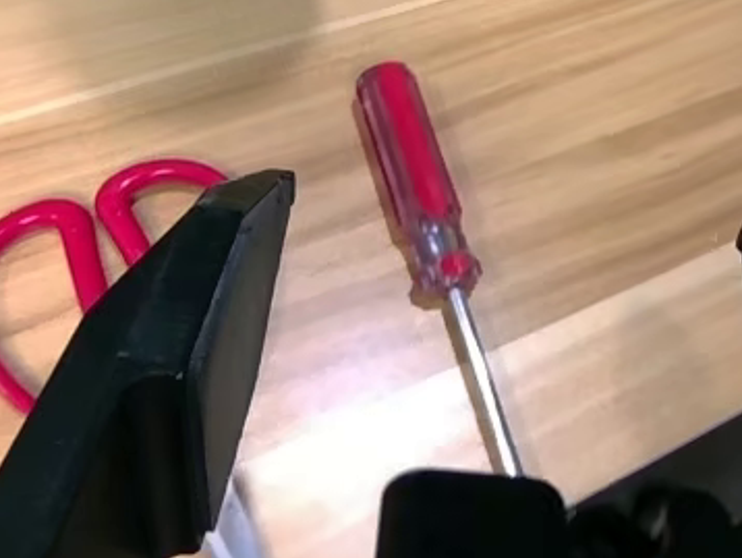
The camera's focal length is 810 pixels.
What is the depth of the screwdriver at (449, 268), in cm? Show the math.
Actual size ≈ 2.1 cm
Opposite edges: (416, 279), (477, 260)
Apparent size = √((477 - 416)² + (279 - 260)²) = 64 px
Depth = focal length × actual size / apparent size = 810 × 2.1 / 64 = 26.6 cm
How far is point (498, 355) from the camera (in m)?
0.27
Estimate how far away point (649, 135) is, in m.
0.31
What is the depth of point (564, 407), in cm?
26.0
